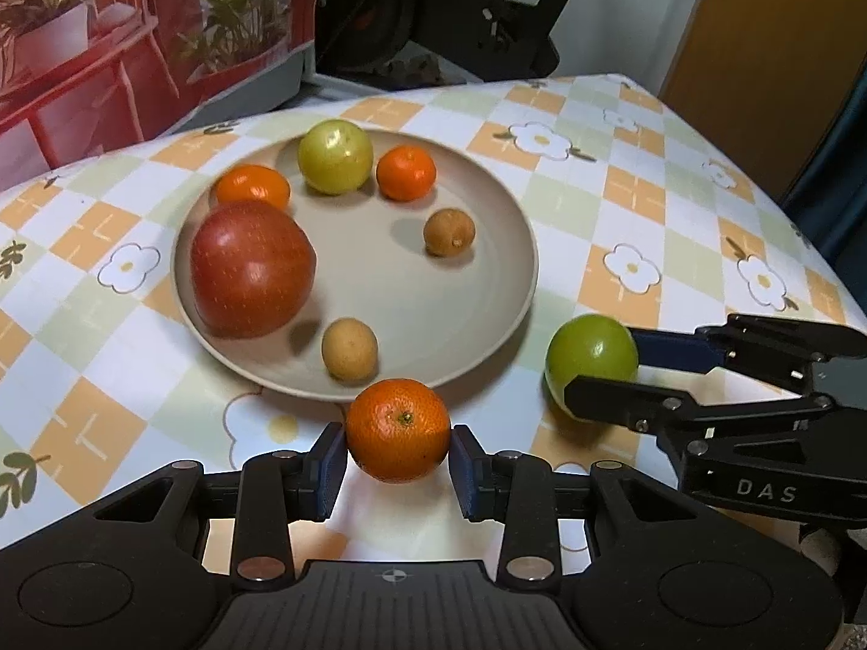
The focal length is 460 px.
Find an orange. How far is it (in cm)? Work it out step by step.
Position in the image: (399, 427)
Endpoints: (397, 378), (397, 482)
Size in pixels = 482 - 378 = 104 px
Real size: about 3.5 cm
Distance = focal length * real size / size in pixels = 460 * 3.5 / 104 = 15.5 cm
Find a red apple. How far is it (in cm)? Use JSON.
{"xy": [253, 262], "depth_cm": 18.3}
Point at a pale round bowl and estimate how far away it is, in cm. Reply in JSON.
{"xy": [439, 317], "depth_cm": 23.8}
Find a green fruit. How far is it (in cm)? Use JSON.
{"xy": [592, 345], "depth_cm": 18.6}
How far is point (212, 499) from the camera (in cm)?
9.4
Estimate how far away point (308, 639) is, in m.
0.05
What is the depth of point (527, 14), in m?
0.88
